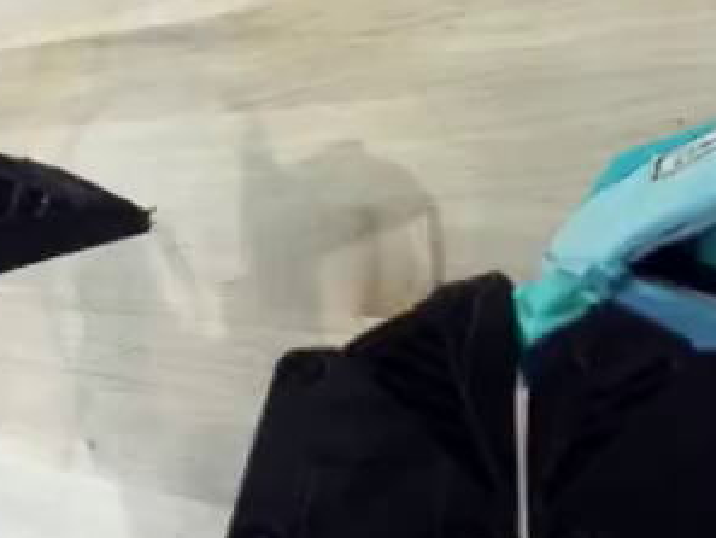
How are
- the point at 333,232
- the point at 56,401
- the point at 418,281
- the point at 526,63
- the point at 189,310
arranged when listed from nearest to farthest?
the point at 526,63 → the point at 418,281 → the point at 333,232 → the point at 189,310 → the point at 56,401

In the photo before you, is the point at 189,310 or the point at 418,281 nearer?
the point at 418,281

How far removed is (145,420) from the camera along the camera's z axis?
0.460 meters

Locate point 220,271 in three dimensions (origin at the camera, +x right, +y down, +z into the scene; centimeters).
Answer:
(-6.2, 0.1, 43.0)

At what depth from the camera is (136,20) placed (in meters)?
0.470

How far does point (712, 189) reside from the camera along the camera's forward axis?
202mm

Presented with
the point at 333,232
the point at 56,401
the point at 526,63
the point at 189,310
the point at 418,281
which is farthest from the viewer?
the point at 56,401

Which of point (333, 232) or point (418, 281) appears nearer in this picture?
point (418, 281)

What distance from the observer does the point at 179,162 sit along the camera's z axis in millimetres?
448

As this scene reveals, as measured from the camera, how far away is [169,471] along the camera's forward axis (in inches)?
17.68

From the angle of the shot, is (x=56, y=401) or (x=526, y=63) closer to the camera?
(x=526, y=63)

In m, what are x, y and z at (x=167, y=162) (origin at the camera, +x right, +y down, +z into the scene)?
(-0.091, -0.052, 0.454)

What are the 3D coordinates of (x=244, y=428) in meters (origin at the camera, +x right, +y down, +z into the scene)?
(-0.049, 0.072, 0.418)

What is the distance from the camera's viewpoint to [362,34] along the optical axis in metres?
0.378

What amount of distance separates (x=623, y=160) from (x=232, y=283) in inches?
8.11

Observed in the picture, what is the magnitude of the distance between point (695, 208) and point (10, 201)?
175 millimetres

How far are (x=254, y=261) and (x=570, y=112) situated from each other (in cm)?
16.8

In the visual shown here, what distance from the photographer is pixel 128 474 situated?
0.467 meters

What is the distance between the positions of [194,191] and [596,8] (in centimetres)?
21.7

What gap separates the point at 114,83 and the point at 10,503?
0.237m

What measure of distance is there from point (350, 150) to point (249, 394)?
121 millimetres

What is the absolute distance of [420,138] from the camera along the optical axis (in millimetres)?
359

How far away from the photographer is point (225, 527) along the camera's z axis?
0.425m
